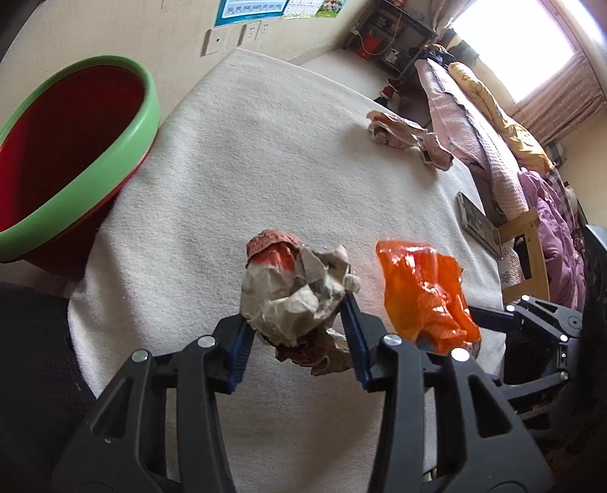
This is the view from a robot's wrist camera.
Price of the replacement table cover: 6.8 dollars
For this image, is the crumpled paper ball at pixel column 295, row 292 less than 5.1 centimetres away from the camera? no
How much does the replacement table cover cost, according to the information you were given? 6.8 dollars
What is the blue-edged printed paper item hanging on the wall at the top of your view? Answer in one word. Calendar
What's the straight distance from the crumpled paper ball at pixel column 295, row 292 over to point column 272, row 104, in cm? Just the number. 22.4
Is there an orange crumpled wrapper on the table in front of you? Yes, there is.
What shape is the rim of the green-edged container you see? The rim is round.
